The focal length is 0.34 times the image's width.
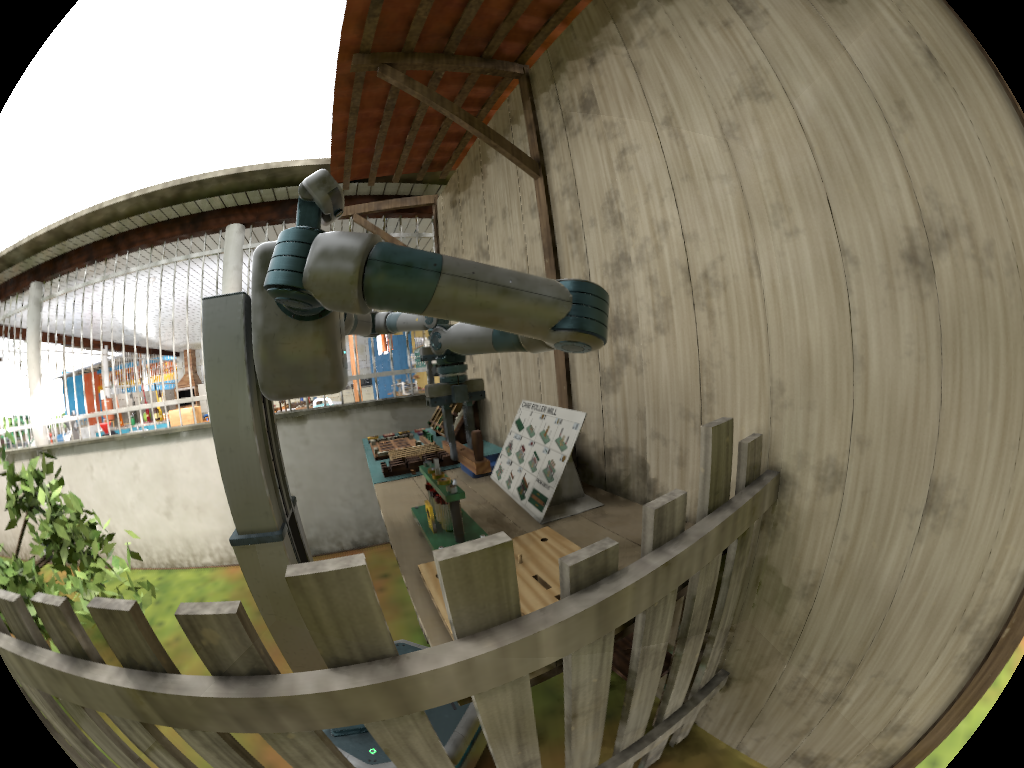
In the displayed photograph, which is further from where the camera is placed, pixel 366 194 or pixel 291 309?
pixel 366 194

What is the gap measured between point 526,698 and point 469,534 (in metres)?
0.468

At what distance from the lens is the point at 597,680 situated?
1.190ft

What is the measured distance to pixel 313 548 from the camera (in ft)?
6.535

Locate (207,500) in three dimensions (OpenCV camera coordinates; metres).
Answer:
(-2.072, 0.793, 1.642)

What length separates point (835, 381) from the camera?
0.414 metres

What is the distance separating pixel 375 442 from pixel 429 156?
5.435 ft

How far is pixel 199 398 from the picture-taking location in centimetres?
167.6

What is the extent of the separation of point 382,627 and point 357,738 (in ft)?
2.832

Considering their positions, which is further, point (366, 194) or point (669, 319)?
point (366, 194)

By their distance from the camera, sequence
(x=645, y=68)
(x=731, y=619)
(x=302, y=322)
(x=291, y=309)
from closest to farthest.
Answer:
(x=291, y=309) < (x=302, y=322) < (x=731, y=619) < (x=645, y=68)

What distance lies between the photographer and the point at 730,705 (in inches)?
21.09

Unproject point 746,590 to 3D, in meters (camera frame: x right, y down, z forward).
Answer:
(0.537, 0.473, 0.574)

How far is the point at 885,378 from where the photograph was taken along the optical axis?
0.326m

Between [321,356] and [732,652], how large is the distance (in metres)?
1.159

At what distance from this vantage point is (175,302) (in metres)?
3.056

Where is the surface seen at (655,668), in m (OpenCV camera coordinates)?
(0.249, 0.494, 0.428)

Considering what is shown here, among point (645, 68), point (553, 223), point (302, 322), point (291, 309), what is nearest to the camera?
point (291, 309)

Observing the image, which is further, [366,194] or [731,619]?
[366,194]

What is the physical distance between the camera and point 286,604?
0.520m

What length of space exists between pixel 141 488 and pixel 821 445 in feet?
10.994

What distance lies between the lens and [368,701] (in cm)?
19.9

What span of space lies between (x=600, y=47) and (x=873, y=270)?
980 millimetres
